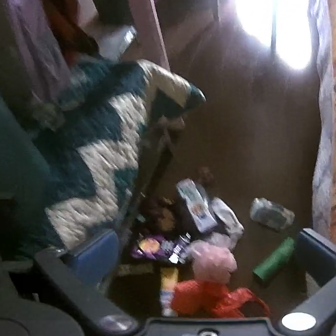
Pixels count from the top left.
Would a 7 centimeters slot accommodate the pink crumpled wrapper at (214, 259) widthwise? nope
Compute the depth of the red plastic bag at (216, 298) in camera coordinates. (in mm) about 730 millimeters
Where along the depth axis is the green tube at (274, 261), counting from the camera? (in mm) about 774 millimeters
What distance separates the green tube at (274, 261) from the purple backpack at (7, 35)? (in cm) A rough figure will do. about 83 centimeters
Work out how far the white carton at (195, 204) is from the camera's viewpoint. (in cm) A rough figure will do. about 88 centimeters
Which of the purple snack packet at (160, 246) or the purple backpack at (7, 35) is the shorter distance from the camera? the purple backpack
